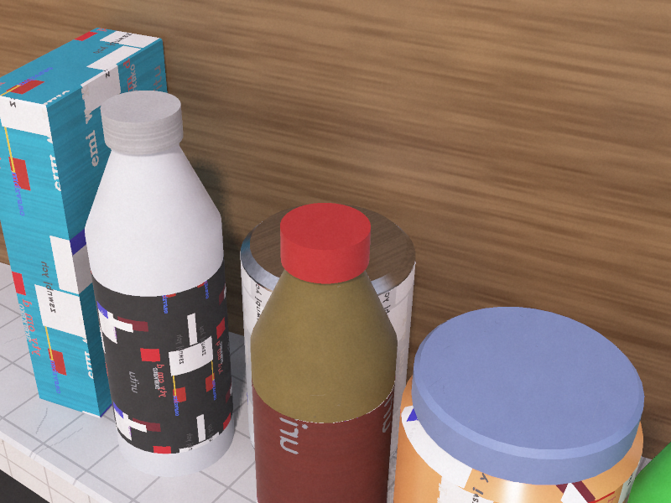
[INFO] closer to viewer the jar at pixel x=518, y=413 vs the bottle at pixel x=160, y=292: the jar
[INFO] the jar at pixel x=518, y=413 to the bottle at pixel x=160, y=292 straight line: 15.0 cm
[INFO] depth of pixel x=523, y=438: 26.9 cm
